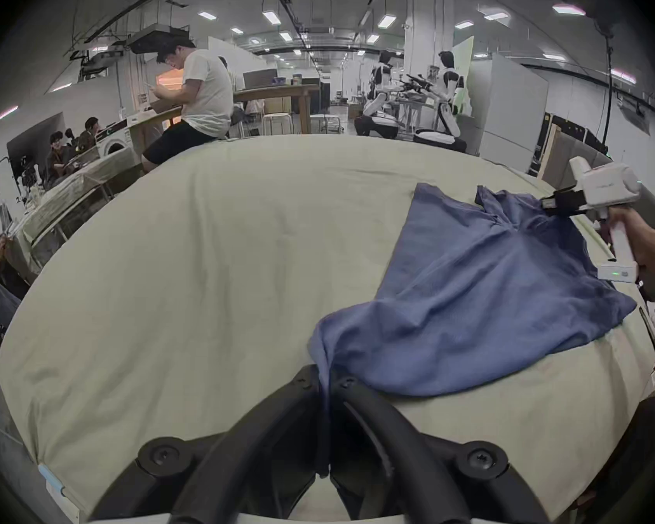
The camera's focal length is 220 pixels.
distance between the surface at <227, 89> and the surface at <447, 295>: 1.621 m
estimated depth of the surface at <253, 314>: 0.188 m
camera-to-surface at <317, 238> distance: 0.276 m
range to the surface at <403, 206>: 0.353 m
